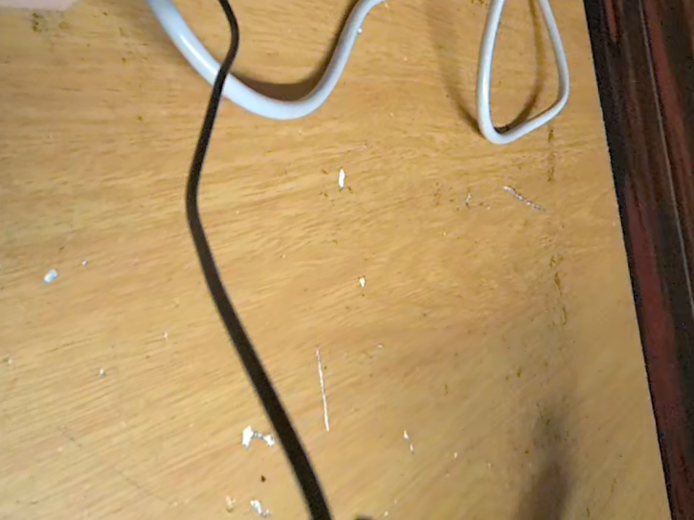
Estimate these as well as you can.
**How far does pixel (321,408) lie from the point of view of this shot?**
Approx. 0.276 m.

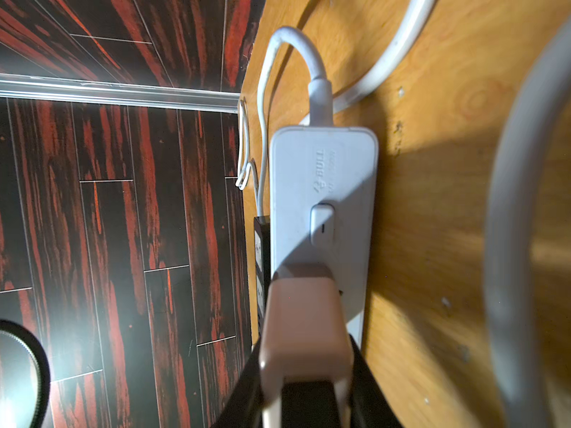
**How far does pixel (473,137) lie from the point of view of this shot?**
Approx. 0.063 m.

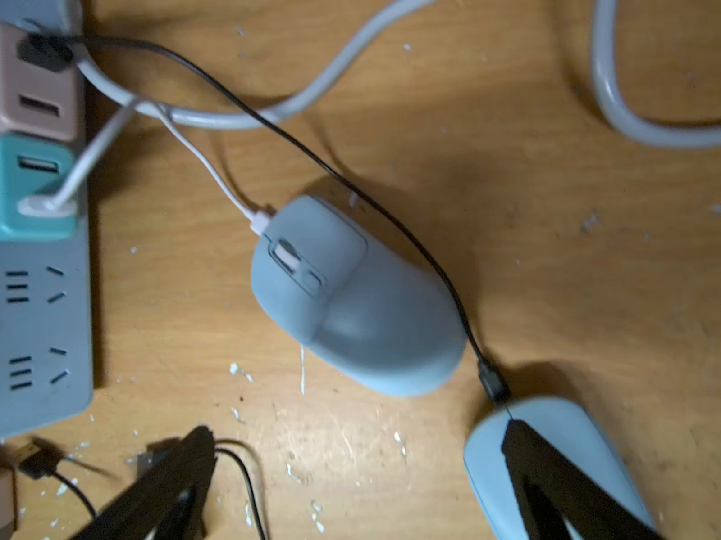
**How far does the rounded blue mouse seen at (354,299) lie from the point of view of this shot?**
Approx. 0.123 m.

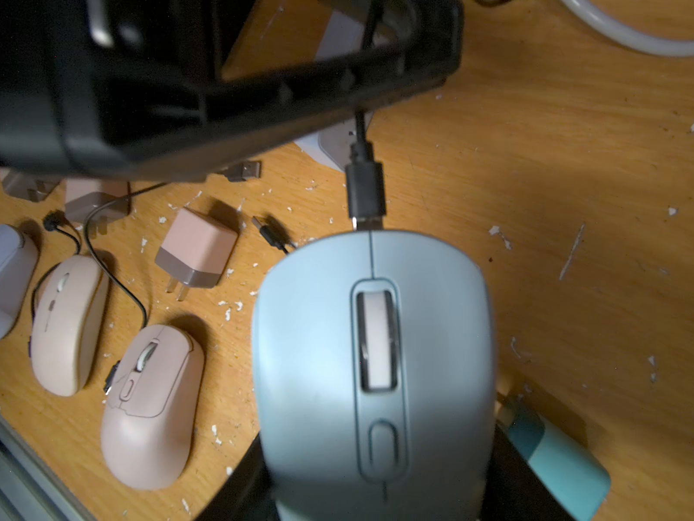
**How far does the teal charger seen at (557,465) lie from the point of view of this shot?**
Approx. 0.121 m.

